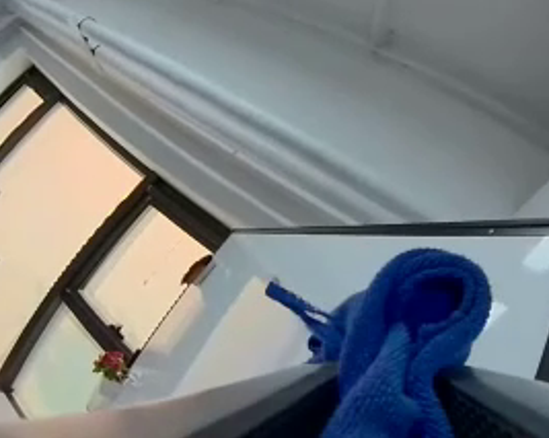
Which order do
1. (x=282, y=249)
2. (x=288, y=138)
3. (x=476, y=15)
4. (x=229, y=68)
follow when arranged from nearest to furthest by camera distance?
(x=282, y=249)
(x=288, y=138)
(x=476, y=15)
(x=229, y=68)

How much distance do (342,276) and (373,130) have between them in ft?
4.214

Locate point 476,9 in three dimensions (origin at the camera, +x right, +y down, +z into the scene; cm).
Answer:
(99.2, -116.4, 123.5)

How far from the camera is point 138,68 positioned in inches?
59.95

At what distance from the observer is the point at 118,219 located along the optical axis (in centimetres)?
204.6

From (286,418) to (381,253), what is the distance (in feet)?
1.154

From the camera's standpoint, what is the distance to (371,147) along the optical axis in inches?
58.81

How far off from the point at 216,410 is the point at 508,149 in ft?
5.964

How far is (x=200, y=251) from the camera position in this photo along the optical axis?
1849mm

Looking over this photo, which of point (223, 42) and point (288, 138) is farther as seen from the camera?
point (223, 42)

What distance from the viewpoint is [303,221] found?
1.485 metres

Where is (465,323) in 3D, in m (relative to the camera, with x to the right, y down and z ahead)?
(0.059, 0.035, 0.084)

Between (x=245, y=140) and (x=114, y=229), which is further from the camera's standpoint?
(x=114, y=229)

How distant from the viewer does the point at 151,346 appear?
45.30 inches

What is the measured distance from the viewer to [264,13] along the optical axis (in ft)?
7.117

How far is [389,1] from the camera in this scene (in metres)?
1.575

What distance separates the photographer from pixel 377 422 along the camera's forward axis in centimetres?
7.5

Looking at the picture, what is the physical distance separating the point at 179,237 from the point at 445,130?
162.7cm

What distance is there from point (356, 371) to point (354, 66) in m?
1.987

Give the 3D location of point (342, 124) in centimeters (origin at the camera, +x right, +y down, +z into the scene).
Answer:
(33.8, -50.3, 158.8)

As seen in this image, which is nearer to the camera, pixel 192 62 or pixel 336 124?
pixel 336 124

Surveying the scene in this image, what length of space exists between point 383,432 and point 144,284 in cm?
196.0

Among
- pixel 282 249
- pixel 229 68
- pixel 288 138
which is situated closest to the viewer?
pixel 282 249
